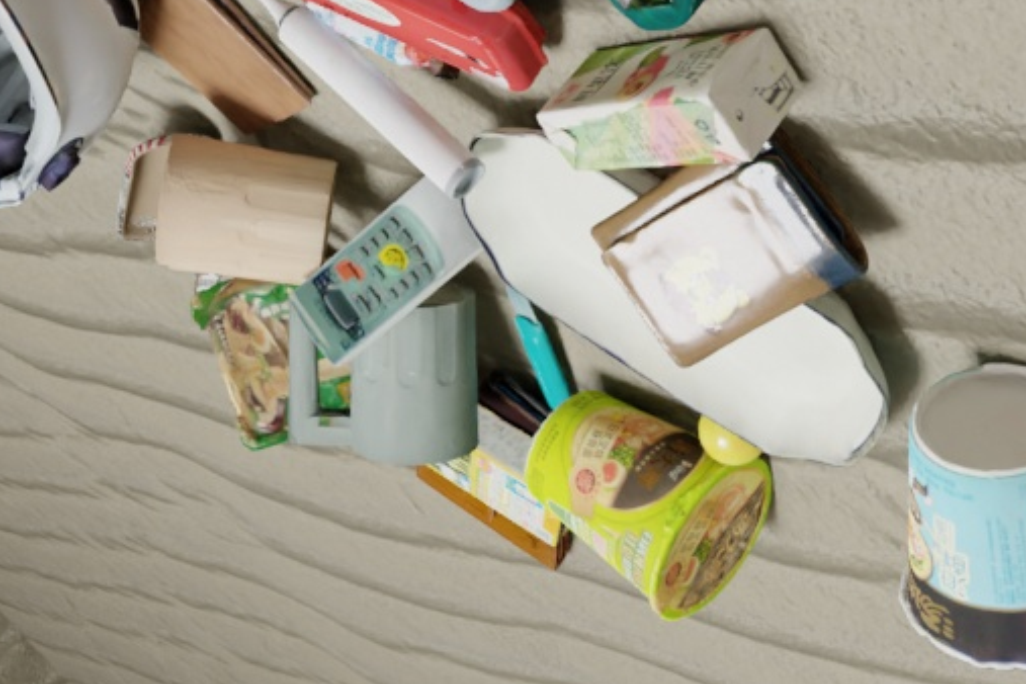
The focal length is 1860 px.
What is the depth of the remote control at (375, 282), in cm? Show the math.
Edges: (307, 333), (461, 205)
Actual size parallel to the image plane ~ 12.1 cm
Size in the image = sqrt((461 - 307)**2 + (333 - 205)**2) = 200 px
Depth = focal length * actual size / size in the image = 1860 * 12.1 / 200 = 112.5 cm
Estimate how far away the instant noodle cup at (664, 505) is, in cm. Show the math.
Edges: (526, 460), (748, 554)
Actual size parallel to the image plane ~ 14.8 cm
Size in the image = sqrt((748 - 526)**2 + (554 - 460)**2) = 241 px
Depth = focal length * actual size / size in the image = 1860 * 14.8 / 241 = 114.2 cm
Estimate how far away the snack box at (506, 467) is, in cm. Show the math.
Edges: (432, 464), (556, 545)
Actual size parallel to the image plane ~ 10.1 cm
Size in the image = sqrt((556 - 432)**2 + (545 - 464)**2) = 148 px
Depth = focal length * actual size / size in the image = 1860 * 10.1 / 148 = 126.9 cm
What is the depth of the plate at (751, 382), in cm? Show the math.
Edges: (465, 195), (884, 423)
Actual size parallel to the image plane ~ 25.7 cm
Size in the image = sqrt((884 - 465)**2 + (423 - 195)**2) = 477 px
Depth = focal length * actual size / size in the image = 1860 * 25.7 / 477 = 100.2 cm
